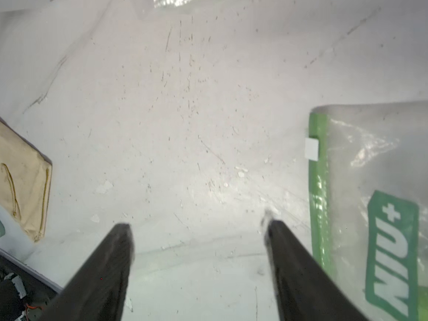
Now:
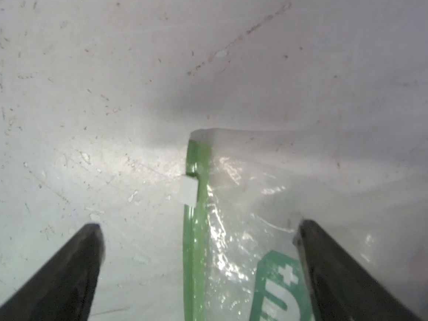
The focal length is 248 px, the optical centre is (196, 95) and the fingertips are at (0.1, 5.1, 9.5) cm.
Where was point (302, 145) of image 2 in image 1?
[408, 114]
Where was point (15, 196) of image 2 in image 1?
[192, 158]
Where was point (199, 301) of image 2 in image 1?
[324, 235]
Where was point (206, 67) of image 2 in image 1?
[318, 61]
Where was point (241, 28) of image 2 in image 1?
[342, 31]
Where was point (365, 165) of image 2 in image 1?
out of view
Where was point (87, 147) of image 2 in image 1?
[237, 123]
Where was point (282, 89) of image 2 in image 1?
[381, 69]
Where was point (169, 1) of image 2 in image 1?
[289, 22]
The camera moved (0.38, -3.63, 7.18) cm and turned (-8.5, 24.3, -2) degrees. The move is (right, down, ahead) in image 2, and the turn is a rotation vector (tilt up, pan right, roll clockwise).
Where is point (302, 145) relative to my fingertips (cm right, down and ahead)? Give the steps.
Same point in image 1: (408, 114)
Lens distortion: small
Without the rotation = (408, 114) rotated by (8.5, -24.3, 2) degrees = (268, 81)
Shift in y = 81 − 145 = -64 px
Pixels from centre = 81 − 95 = -14 px
Depth = (focal length × move down − pixels from centre × move ahead) / shift = (248 × (-3.63) − (-14) × 7.18) / (-64) = (-900.24 − (-100.52)) / (-64) = -799.72 / (-64) = 12.5 cm
Right of the camera = (x − centre x) × depth / focal length = (302 − 196) × 12.5 / 248 = 5.3 cm
Down from the camera = (y − centre y) × depth / focal length = (145 − 95) × 12.5 / 248 = 2.5 cm
Offset = (right, down, depth) − fingertips = (5.3, 2.5, 12.5) − (0.1, 5.1, 9.5) = (5.2, -2.6, 3.0) cm
Would the fingertips close on that exact spot? no
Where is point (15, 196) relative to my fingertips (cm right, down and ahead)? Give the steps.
Same point in image 1: (192, 158)
Lens distortion: small
Without the rotation = (192, 158) rotated by (8.5, -24.3, 2) degrees = (79, 122)
Shift in y = 122 − 196 = -74 px
Pixels from centre = 122 − 95 = 27 px
Depth = (focal length × move down − pixels from centre × move ahead) / shift = (248 × (-3.63) − 27 × 7.18) / (-74) = (-900.24 − 193.86) / (-74) = -1094.1 / (-74) = 14.8 cm
Right of the camera ≈ -10.9 cm
Down from the camera ≈ 5.6 cm
Offset = (right, down, depth) − fingertips = (-10.9, 5.6, 14.8) − (0.1, 5.1, 9.5) = (-11.0, 0.5, 5.3) cm
Would the fingertips close on that exact spot? no
